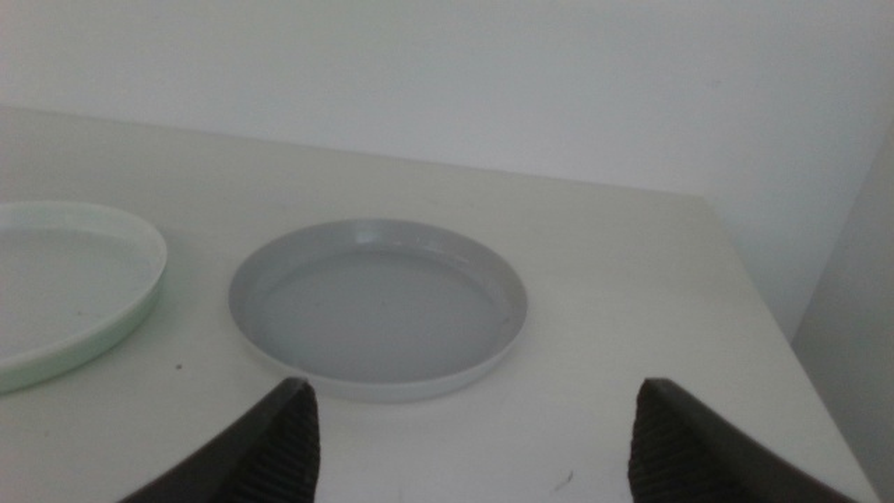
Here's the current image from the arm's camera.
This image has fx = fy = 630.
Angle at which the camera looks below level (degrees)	30
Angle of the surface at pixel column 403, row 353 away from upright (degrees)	90
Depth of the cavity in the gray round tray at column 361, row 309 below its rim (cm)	1.5
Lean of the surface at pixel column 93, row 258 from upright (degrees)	89
